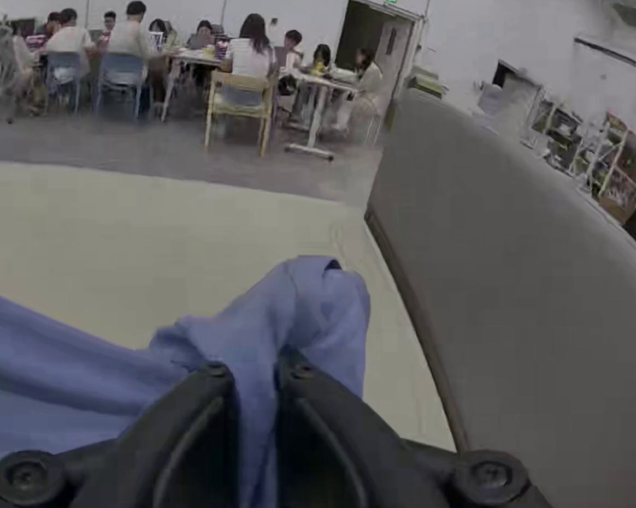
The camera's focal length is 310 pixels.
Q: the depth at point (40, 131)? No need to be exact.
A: Its depth is about 2.1 metres.
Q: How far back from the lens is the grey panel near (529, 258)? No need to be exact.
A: I'd estimate 0.5 metres.
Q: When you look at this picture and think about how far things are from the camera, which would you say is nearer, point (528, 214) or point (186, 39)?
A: Point (528, 214), by the look of it.
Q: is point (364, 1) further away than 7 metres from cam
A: No.
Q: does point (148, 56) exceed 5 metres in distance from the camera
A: No.
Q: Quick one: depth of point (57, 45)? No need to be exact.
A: That's 1.8 metres.
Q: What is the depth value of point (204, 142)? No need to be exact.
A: Somewhere near 2.6 metres.
